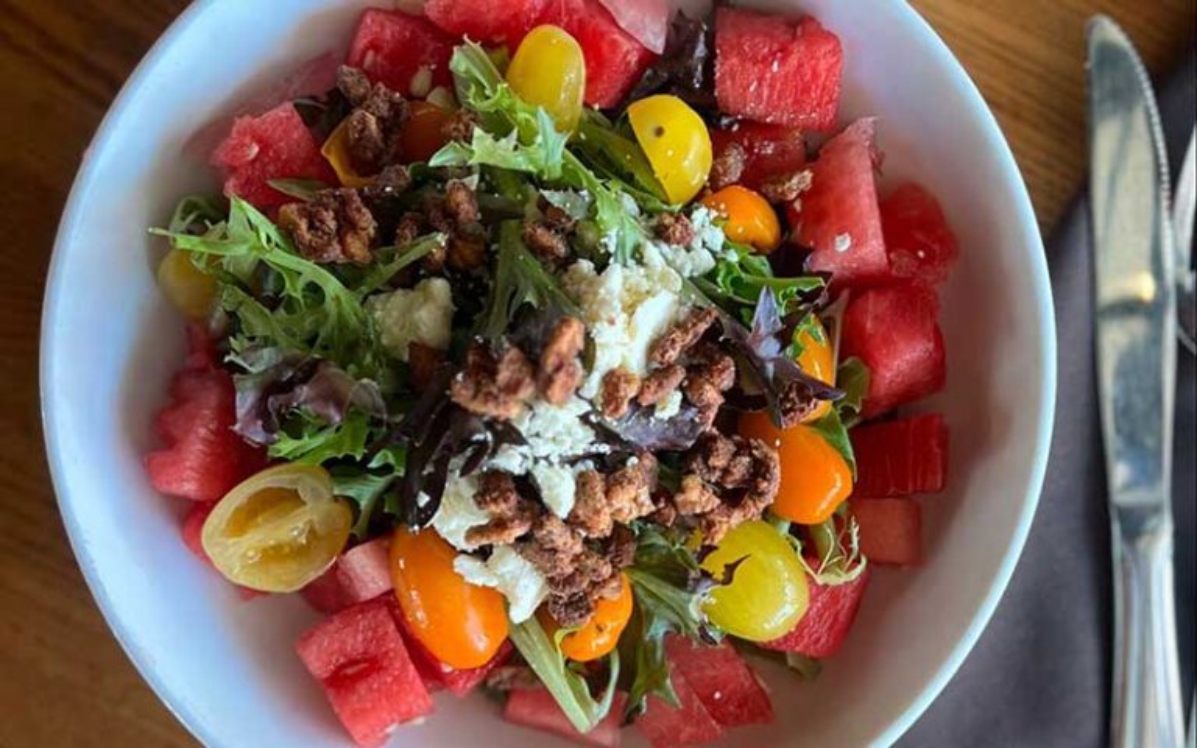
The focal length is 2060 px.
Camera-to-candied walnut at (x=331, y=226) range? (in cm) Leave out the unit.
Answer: 40.7
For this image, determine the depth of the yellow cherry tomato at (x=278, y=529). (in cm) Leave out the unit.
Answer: 42.0
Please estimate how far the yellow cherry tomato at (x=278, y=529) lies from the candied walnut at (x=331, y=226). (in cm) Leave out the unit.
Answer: 6.3
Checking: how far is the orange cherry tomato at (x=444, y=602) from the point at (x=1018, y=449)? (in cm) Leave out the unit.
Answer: 12.4
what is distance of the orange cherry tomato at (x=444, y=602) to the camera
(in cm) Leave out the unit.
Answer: 41.7
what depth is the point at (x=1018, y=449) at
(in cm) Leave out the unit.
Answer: 43.2
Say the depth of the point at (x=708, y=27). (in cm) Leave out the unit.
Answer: 44.2
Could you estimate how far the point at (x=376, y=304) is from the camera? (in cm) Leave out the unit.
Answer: 41.5
